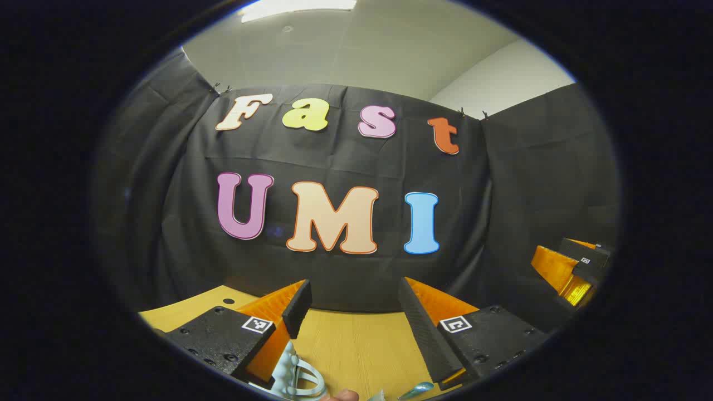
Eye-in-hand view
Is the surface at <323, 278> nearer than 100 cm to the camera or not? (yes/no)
yes
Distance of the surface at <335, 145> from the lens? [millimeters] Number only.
746
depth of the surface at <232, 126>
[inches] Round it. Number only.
28
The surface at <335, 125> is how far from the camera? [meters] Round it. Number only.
0.76
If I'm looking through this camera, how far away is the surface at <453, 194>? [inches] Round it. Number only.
29
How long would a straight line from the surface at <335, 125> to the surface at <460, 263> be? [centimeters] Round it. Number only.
95
